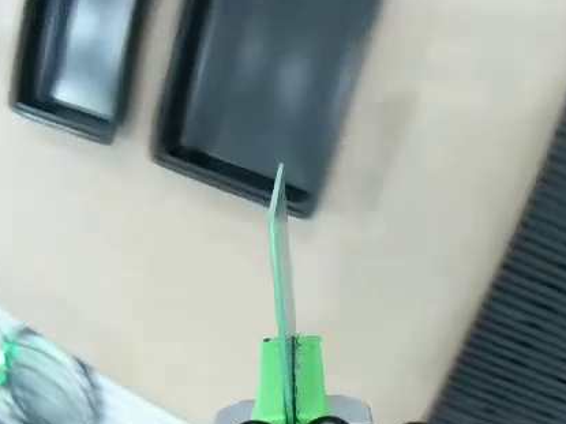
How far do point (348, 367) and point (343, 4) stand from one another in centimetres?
28.1

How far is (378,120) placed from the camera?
336mm

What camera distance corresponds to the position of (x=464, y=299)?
0.342m

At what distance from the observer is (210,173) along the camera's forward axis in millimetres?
363

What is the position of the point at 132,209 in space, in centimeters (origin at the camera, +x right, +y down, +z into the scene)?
(-13.4, -0.4, 42.8)

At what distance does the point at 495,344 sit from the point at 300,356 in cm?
24.5

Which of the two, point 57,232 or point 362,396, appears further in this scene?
point 57,232

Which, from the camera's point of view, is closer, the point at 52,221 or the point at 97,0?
the point at 97,0

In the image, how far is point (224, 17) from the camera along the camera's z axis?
1.159 feet

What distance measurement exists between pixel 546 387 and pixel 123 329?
0.390 meters

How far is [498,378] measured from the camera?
326mm

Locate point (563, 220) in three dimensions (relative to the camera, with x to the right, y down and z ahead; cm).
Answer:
(18.2, 0.3, 28.6)

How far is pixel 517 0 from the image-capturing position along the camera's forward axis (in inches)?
11.10

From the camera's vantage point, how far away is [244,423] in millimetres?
104

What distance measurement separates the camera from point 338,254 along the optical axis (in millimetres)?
369

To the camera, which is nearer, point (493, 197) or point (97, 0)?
point (493, 197)

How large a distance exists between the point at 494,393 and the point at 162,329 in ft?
0.983

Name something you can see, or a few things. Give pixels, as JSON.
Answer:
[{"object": "green board", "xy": [280, 254]}]
